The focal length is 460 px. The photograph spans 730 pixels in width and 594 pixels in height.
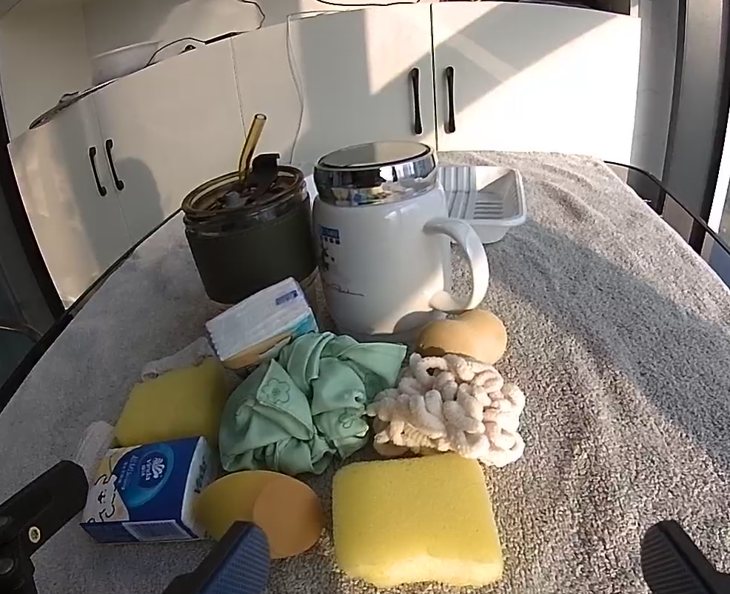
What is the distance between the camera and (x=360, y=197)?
258 millimetres

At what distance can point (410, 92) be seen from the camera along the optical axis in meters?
0.800

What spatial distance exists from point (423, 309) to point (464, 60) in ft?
2.155

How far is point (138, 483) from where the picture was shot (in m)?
0.198

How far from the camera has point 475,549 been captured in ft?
0.478

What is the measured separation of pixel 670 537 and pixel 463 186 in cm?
51.8

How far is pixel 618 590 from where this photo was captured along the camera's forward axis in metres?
0.135

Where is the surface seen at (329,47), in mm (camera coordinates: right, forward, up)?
(-89, 776, 481)

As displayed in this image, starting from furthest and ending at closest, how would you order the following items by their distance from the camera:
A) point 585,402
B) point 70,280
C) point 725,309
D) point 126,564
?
point 70,280 → point 725,309 → point 585,402 → point 126,564

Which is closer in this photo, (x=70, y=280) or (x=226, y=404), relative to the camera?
(x=226, y=404)

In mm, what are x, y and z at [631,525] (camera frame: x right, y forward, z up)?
(118, 158, -99)

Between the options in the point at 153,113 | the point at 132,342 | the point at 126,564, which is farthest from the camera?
the point at 153,113

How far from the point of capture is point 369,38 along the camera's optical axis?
2.481 ft

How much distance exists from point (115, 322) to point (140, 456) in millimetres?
246

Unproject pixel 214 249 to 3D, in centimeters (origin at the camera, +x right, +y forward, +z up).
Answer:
(-9.7, 28.2, 3.3)

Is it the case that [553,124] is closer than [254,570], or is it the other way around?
[254,570]

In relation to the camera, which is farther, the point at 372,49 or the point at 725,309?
the point at 372,49

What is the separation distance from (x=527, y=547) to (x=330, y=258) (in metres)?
0.198

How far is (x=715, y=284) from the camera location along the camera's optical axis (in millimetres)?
321

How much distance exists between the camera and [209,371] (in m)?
0.268

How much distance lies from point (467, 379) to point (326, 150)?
765 millimetres

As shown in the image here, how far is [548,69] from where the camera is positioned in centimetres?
72.4

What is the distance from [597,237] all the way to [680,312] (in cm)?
14.0
